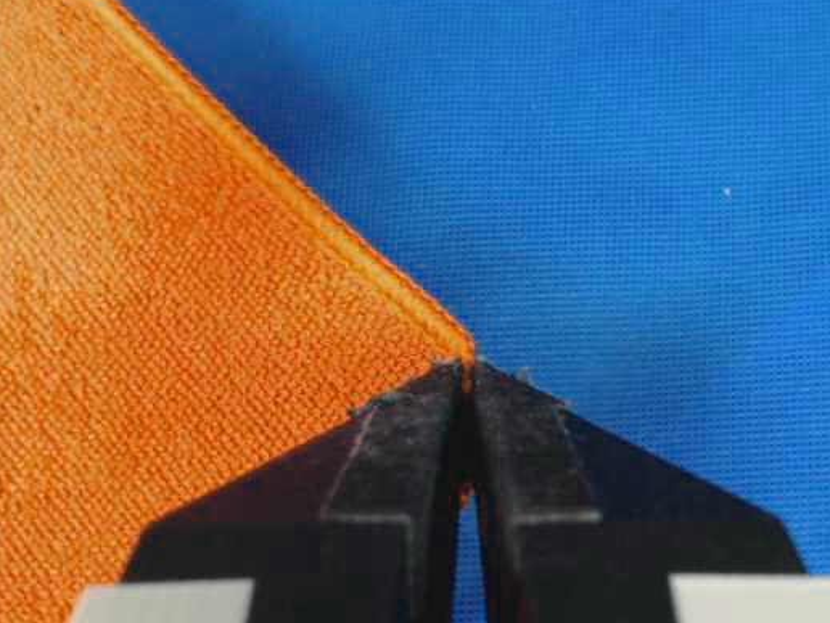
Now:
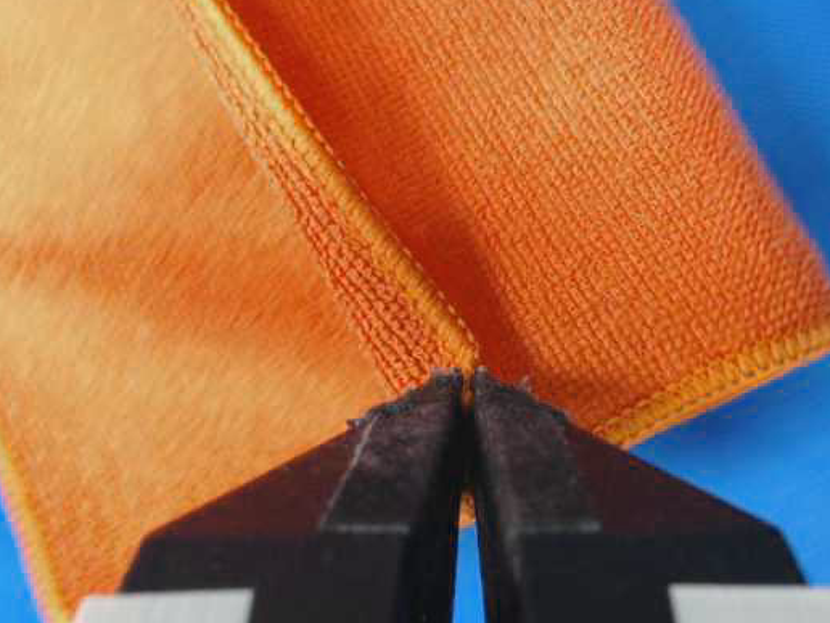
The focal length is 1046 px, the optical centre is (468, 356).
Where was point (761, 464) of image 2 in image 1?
out of view
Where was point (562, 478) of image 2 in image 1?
on the gripper
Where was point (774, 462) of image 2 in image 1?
out of view
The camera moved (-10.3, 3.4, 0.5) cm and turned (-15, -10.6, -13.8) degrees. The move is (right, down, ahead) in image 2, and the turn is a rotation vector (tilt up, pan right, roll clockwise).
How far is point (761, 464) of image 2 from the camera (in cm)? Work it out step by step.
In image 1: out of view, so can't triangulate
Estimated depth ≈ 20.9 cm
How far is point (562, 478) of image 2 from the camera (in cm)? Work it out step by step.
In image 1: it moves with the camera, so can't triangulate
Estimated depth ≈ 9.8 cm
